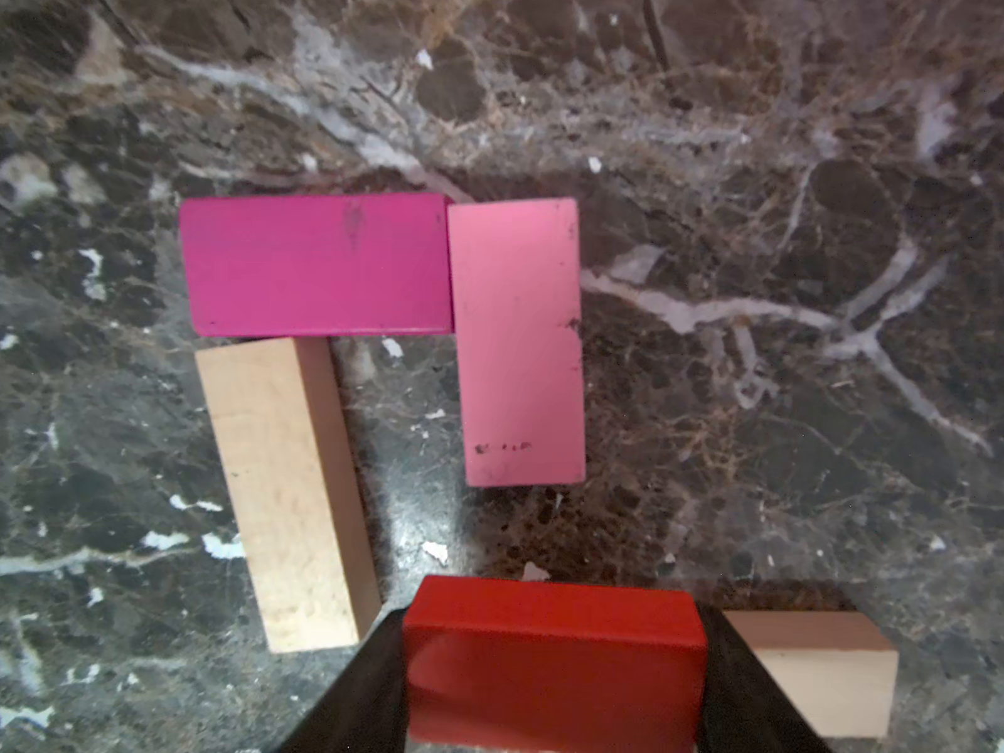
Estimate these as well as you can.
How far is it from the pink block at [516, 340] over to the red block at [552, 659]?
Answer: Just about 61 millimetres.
Estimate the distance from the camera to the tan block at [288, 490].
Answer: 103 millimetres.
what's the real distance the magenta block at [314, 265] to the tan block at [288, 490]
Answer: About 51 millimetres.
